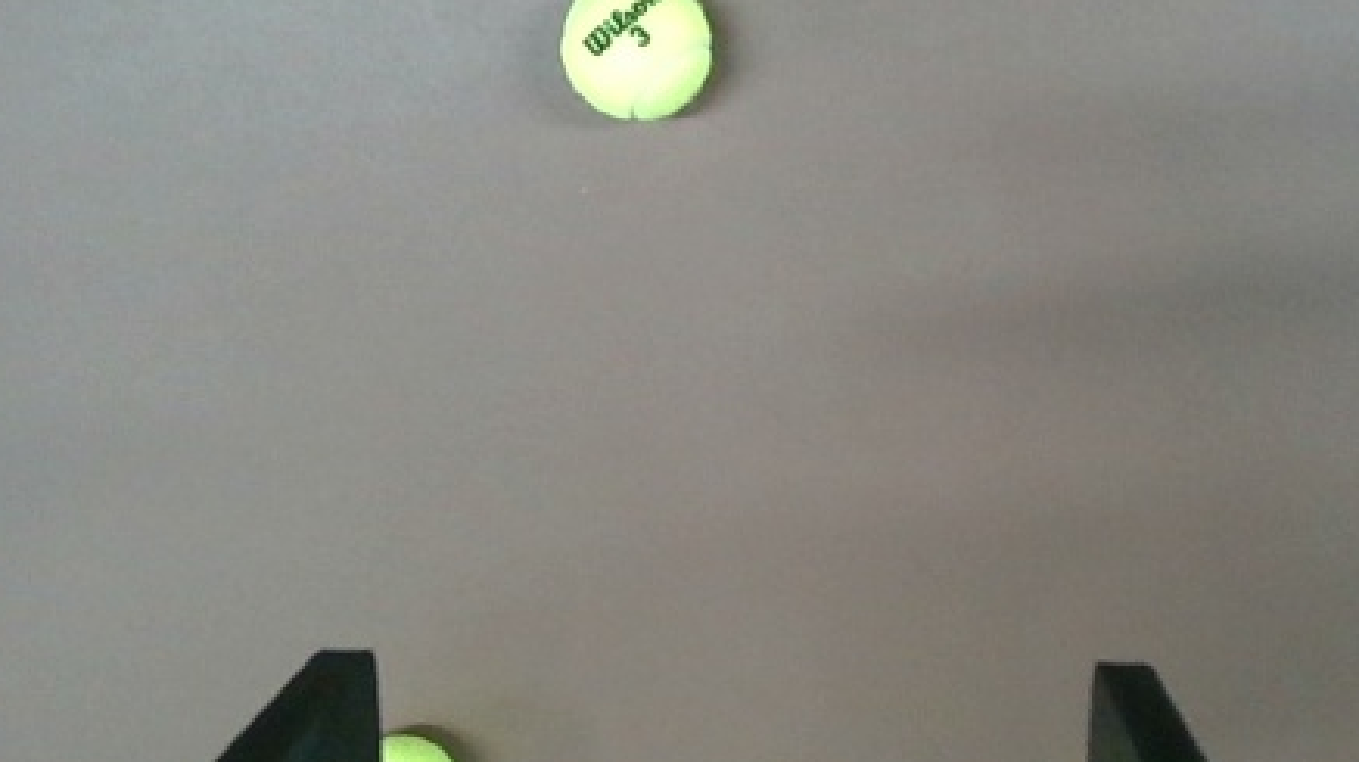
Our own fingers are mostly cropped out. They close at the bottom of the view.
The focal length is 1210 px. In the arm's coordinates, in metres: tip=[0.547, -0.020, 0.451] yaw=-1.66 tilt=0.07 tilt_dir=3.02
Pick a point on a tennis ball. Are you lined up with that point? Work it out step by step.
Tennis ball: pixel (639, 35)
Spot straight below the gripper: (793, 255)
Offset right in the image ≈ -0.065 m
Offset up in the image ≈ 0.109 m
Image right, in the arm's axes = (cos(yaw), sin(yaw)) = (cos(-1.66), sin(-1.66)) = (-0.089, -0.996)
Image up, in the arm's axes = (-sin(yaw), cos(yaw)) = (0.996, -0.089)
Move = offset right × image right + offset up × image up = -0.065 × (-0.089, -0.996) + 0.109 × (0.996, -0.089) = (0.114, 0.055) m
Target = tip + move = (0.547, -0.020) + (0.114, 0.055) = (0.661, 0.035) m
Distance to move = √(0.114² + 0.055²) = 0.127 m
Lined up (within 0.02 m)? 0.127 ≥ 0.02, so no
